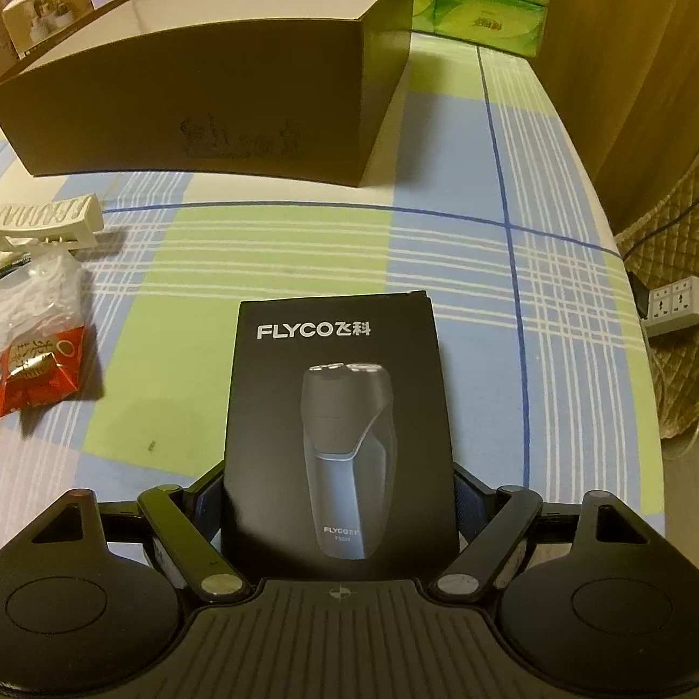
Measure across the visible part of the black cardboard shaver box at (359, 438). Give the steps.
True size ≈ 6.9 cm
Endpoints: (225, 446), (449, 434)
Size in pixels = √((449 − 225)² + (446 − 434)²) = 224 px
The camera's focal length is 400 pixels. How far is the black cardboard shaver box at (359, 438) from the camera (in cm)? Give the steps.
Distance from the camera = focal length × true size / size in pixels = 400 × 6.9 / 224 = 12.3 cm
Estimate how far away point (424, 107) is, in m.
0.286
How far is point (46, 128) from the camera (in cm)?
22.0
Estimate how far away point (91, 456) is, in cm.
17.7
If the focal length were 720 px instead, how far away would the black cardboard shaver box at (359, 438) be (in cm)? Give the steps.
Distance from the camera = focal length × true size / size in pixels = 720 × 6.9 / 224 = 22.2 cm
